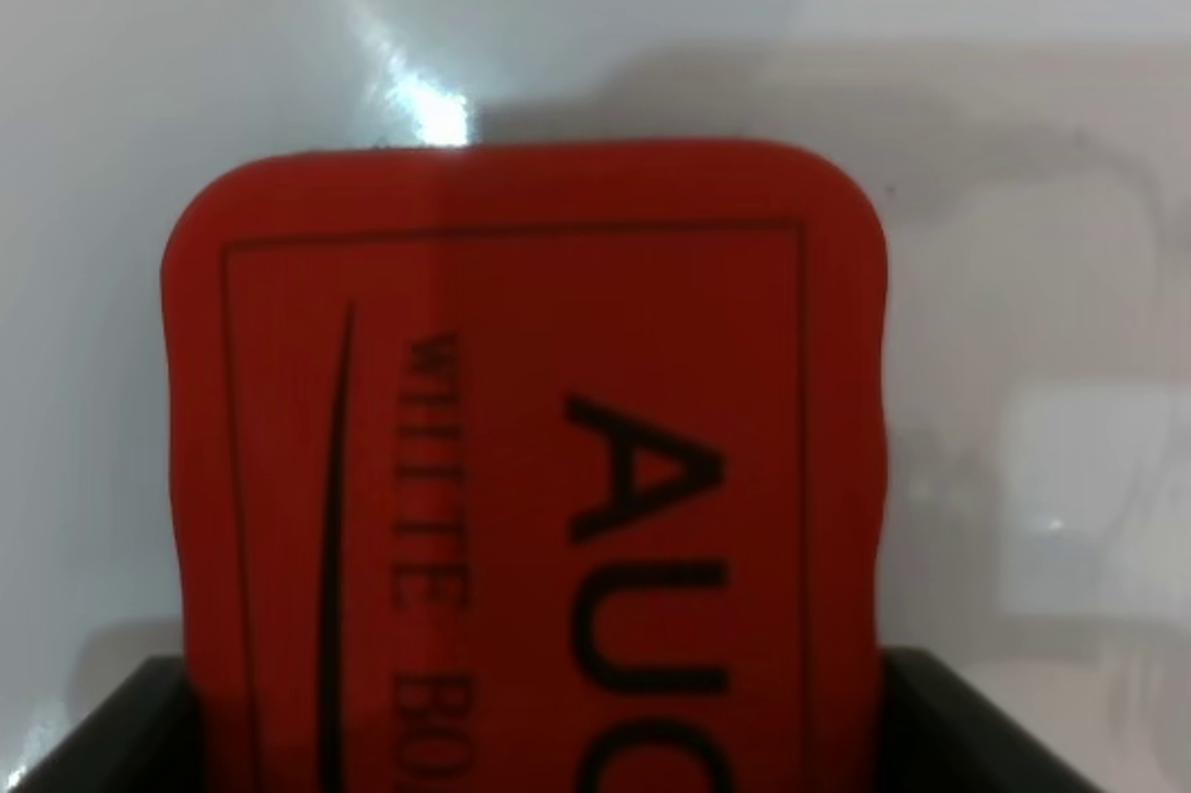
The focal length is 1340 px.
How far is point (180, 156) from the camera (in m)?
0.12
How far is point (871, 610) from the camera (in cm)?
9.7
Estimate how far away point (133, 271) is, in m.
0.12
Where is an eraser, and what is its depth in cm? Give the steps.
Pixel: (527, 519)
Edges: (175, 519), (879, 519)
Size in pixels = 879 − 175 = 704 px
Actual size ≈ 5.1 cm
Distance from the camera = focal length × actual size / size in pixels = 1340 × 5.1 / 704 = 9.7 cm
